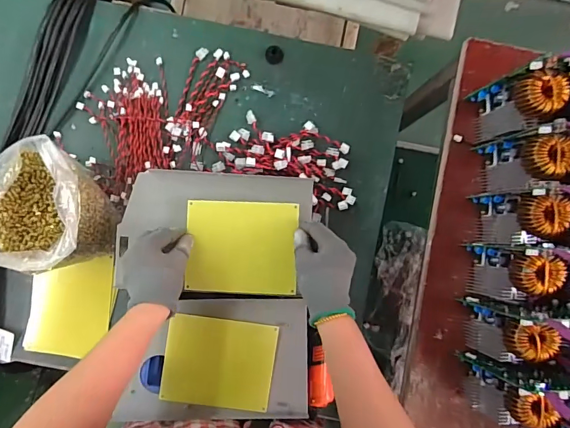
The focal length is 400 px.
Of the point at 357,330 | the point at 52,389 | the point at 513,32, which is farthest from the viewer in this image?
the point at 513,32

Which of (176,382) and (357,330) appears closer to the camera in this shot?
(357,330)

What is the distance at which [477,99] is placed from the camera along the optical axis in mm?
634

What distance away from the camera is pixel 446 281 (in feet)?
2.067

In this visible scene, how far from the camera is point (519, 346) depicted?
0.505m

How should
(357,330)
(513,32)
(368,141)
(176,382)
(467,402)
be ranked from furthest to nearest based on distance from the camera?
(513,32) > (368,141) > (467,402) > (176,382) > (357,330)

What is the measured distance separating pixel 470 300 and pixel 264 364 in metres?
0.316

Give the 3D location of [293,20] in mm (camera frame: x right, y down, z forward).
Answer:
(15, -608, 1342)

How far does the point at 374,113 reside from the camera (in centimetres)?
70.4

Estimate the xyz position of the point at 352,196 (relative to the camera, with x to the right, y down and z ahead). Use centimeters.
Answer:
(10.5, -2.5, 67.0)

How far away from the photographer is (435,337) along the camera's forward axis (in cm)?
62.2

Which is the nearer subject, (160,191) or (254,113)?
(160,191)

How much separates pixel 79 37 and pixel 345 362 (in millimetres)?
639

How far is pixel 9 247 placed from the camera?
503 millimetres

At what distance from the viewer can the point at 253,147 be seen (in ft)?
2.159

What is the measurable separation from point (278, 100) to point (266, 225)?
0.793 feet

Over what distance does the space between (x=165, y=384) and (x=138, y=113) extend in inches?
16.45

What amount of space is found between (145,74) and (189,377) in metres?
0.482

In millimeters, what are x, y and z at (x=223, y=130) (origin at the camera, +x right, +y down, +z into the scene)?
(-106, -134, 662)

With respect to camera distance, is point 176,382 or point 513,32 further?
point 513,32

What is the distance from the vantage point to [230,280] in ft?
1.784

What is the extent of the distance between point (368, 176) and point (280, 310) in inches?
10.84

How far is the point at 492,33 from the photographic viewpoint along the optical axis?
1.660 metres
